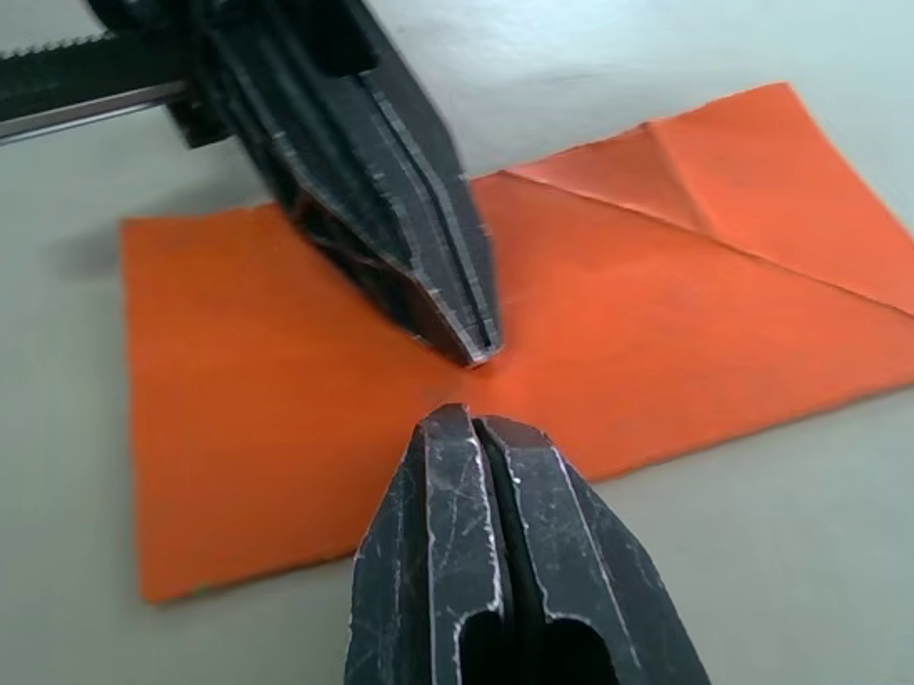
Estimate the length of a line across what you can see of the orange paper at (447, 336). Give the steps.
Physical span ~ 15.3 cm
Edge pixels: (133, 415), (898, 224)
Span in pixels = sqrt((898 - 133)**2 + (415 - 224)**2) = 788 px
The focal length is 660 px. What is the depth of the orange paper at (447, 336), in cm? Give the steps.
Distance from the camera = focal length * physical span / span in pixels = 660 * 15.3 / 788 = 12.8 cm
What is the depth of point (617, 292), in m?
0.125
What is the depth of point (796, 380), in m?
0.113
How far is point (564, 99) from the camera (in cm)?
16.0
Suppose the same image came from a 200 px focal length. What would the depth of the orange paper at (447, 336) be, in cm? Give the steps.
Distance from the camera = focal length * physical span / span in pixels = 200 * 15.3 / 788 = 3.9 cm
